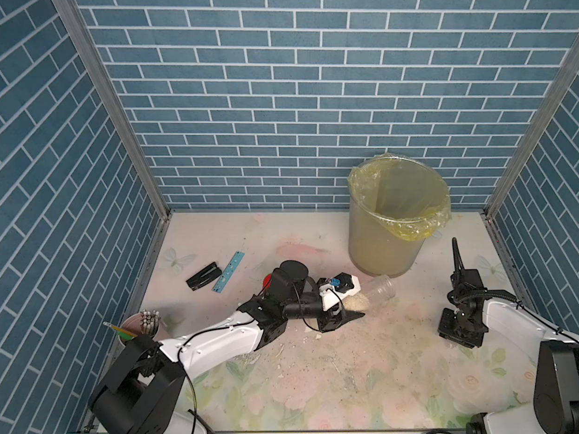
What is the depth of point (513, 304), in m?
0.620
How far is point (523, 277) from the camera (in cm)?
110.8
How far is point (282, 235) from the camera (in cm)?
116.5
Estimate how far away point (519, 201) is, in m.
1.118
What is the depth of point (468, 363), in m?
0.895
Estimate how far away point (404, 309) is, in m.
0.989
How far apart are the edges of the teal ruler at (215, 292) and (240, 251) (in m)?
0.155
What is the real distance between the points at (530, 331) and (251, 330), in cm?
44.9
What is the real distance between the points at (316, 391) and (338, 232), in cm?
50.9
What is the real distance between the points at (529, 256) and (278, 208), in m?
0.847
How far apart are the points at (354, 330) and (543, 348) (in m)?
0.527
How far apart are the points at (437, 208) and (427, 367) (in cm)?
40.9
